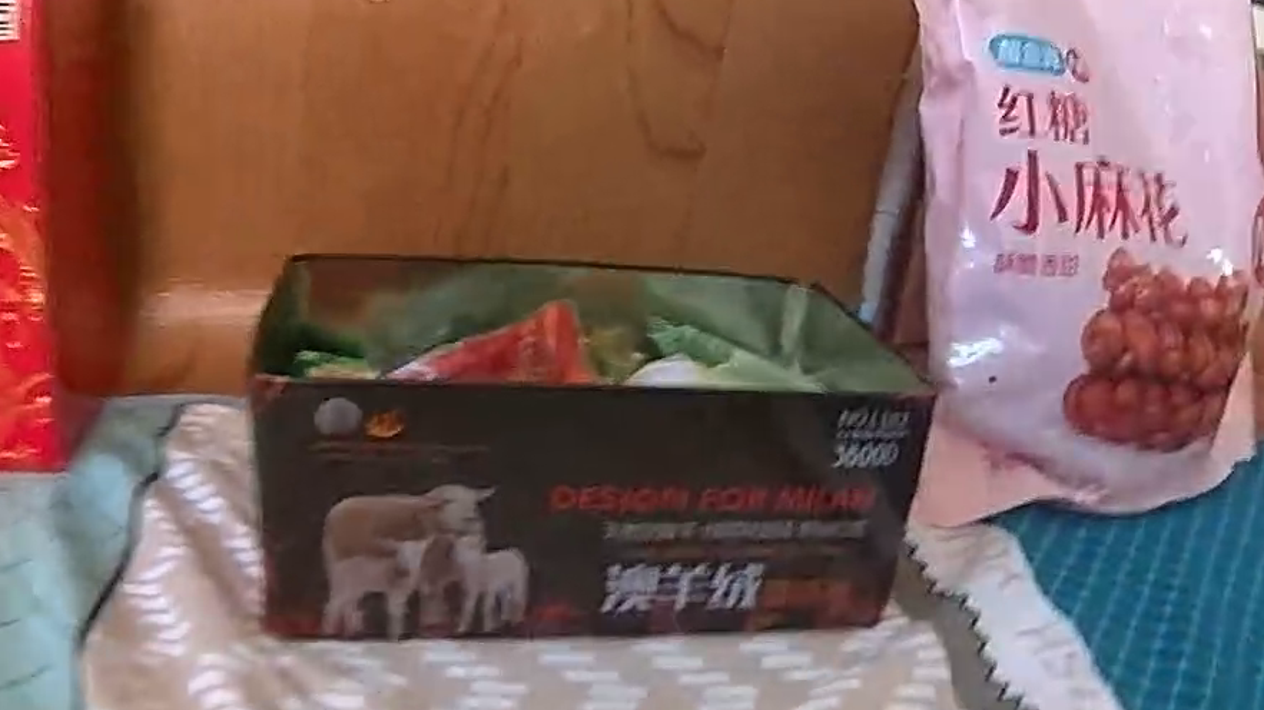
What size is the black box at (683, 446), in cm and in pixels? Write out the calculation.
Real span ≈ 19.8 cm
Opposite edges: (255, 446), (924, 446)
Apparent span = 924 − 255 = 669 px
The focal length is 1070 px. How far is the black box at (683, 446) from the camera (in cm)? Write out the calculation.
Distance = focal length × real span / apparent span = 1070 × 19.8 / 669 = 31.7 cm
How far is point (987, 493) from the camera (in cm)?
41.4
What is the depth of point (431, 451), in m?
0.29
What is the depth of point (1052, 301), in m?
0.38
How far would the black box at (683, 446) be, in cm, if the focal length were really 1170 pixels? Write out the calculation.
Distance = focal length × real span / apparent span = 1170 × 19.8 / 669 = 34.6 cm
